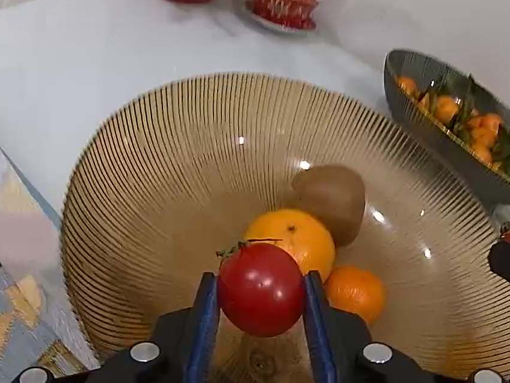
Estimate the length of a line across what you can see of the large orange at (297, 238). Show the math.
True size ≈ 5.1 cm
Edge pixels: (258, 216), (334, 260)
Apparent size = √((334 − 258)² + (260 − 216)²) = 88 px
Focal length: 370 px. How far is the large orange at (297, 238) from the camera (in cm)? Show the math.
Depth = focal length × true size ÷ apparent size = 370 × 5.1 ÷ 88 = 21.4 cm
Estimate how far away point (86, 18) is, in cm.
41.6
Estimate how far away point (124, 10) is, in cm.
45.8
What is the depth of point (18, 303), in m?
0.160
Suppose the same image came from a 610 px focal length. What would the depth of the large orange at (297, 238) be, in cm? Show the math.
Depth = focal length × true size ÷ apparent size = 610 × 5.1 ÷ 88 = 35.4 cm
